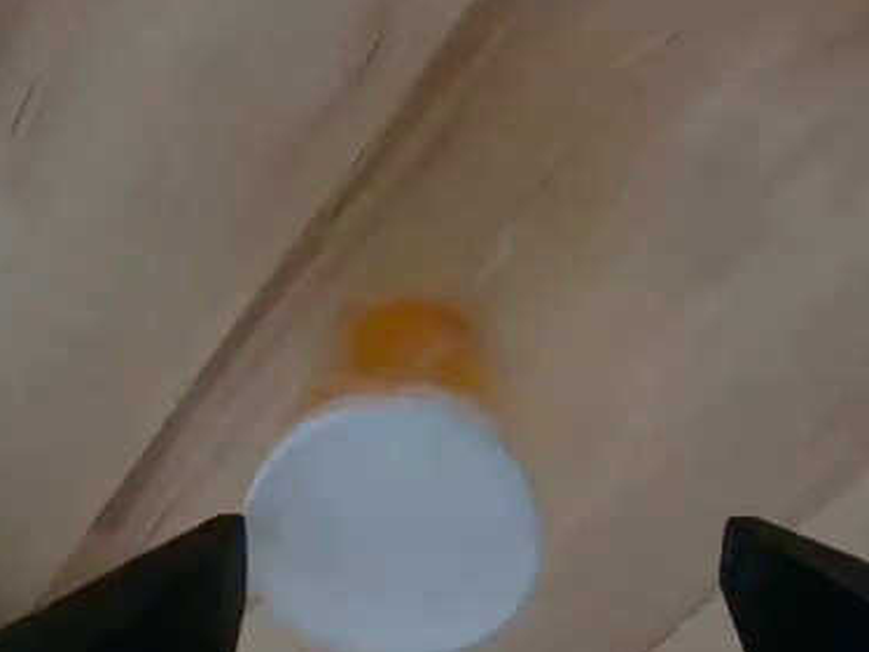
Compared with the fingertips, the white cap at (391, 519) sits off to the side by 1.6 centimeters left.
